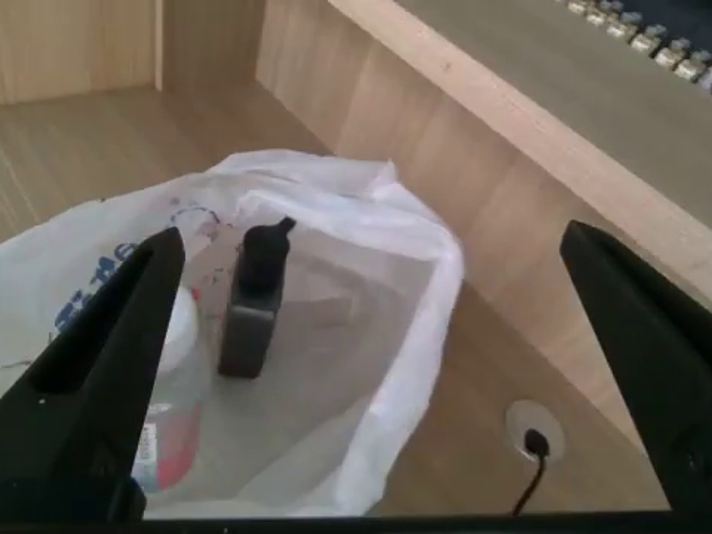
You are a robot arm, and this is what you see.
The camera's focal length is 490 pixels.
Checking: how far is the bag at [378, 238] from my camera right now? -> The depth is 0.335 m.
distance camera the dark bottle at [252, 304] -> The depth is 0.320 m.
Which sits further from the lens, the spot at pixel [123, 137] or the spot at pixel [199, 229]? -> Farther: the spot at pixel [123, 137]
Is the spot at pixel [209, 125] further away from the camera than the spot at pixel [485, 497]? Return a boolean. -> True
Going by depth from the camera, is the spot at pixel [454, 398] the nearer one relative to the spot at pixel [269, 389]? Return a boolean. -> False
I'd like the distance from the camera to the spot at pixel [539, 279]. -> 0.474 m, roughly.
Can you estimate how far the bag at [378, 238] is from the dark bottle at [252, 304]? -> Straight line: 0.098 m.
